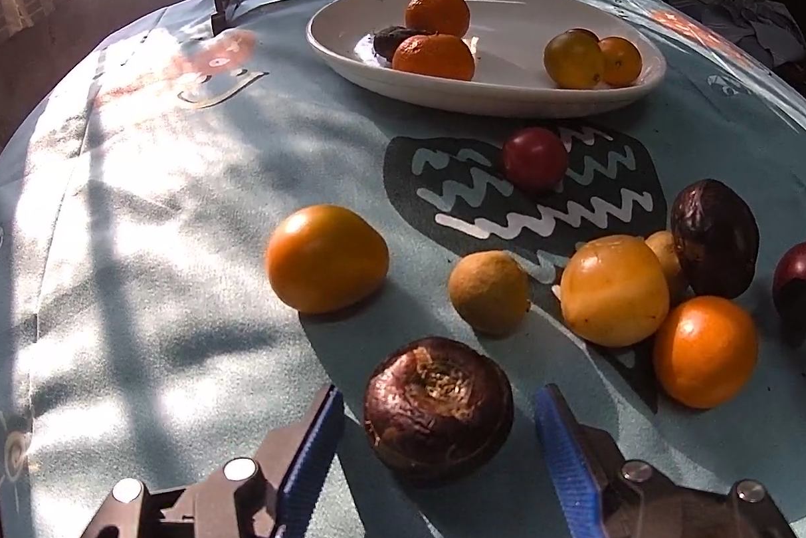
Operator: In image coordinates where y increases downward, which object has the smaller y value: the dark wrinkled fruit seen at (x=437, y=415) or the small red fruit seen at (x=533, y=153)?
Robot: The small red fruit.
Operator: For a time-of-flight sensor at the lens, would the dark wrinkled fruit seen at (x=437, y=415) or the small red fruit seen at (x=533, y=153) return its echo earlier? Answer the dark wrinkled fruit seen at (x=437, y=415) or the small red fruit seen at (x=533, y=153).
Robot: The dark wrinkled fruit.
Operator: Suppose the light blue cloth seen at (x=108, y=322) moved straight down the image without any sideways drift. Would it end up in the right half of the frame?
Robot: No.
